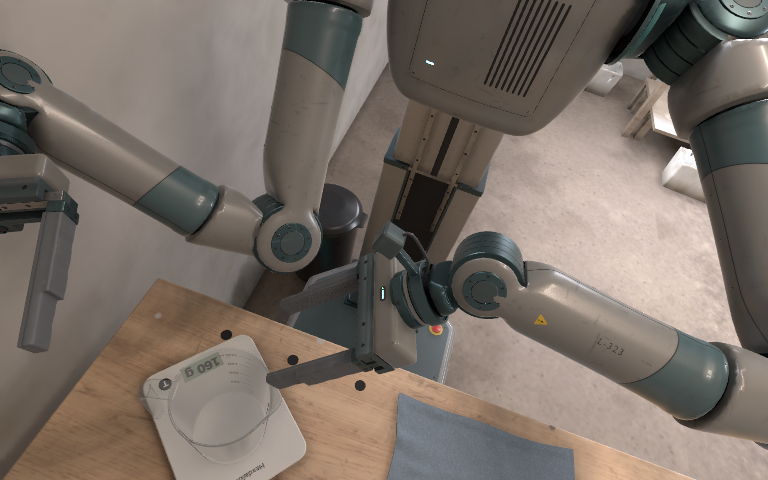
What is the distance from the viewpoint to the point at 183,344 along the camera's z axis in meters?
0.73

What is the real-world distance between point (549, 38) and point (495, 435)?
0.60 metres

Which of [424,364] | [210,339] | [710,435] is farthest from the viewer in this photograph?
[710,435]

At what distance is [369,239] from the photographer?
4.111ft

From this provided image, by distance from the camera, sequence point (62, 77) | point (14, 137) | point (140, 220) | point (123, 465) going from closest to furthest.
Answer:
point (14, 137) < point (62, 77) < point (123, 465) < point (140, 220)

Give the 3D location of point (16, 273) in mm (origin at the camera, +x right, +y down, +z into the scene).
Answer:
(-505, 46, 617)

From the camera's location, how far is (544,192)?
249.3cm

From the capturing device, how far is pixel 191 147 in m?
0.95

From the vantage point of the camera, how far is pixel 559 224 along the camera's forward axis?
2361 millimetres

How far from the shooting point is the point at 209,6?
0.83 meters

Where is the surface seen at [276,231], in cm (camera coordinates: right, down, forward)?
(-14.4, -1.1, 60.1)

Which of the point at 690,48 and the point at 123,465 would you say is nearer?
the point at 690,48

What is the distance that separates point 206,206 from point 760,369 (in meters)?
0.60

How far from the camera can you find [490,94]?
622 mm

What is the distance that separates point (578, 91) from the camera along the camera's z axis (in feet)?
1.99

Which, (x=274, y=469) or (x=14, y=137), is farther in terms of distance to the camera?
(x=274, y=469)

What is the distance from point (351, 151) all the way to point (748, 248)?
2.06m

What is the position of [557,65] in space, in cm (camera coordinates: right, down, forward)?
(22.2, -22.3, 57.3)

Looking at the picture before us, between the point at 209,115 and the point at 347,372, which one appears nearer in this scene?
the point at 347,372

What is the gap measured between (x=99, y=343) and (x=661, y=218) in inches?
107.65

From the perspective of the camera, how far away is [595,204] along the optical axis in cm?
251.6

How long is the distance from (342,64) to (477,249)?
321 millimetres

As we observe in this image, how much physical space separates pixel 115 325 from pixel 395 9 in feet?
2.61
